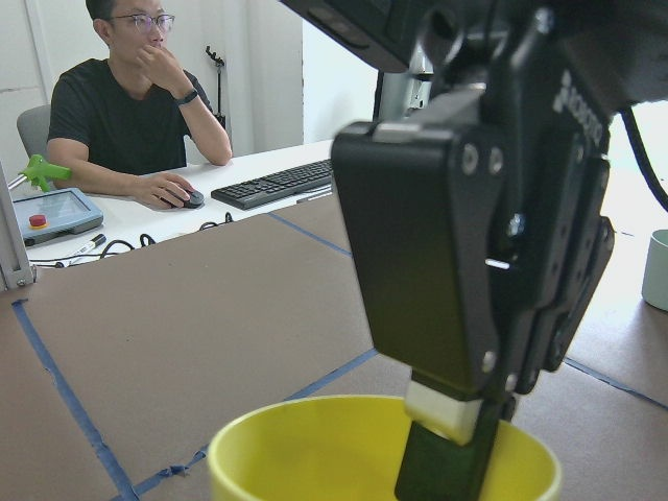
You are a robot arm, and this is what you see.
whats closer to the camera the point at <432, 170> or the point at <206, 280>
point at <432, 170>
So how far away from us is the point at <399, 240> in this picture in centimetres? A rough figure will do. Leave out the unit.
11
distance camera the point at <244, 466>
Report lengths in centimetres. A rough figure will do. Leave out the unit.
15
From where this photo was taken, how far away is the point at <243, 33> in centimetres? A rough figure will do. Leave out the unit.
240
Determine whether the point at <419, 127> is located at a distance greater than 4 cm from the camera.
Yes.
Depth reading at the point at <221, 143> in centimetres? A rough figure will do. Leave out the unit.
138
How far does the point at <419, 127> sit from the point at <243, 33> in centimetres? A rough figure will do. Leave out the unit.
257
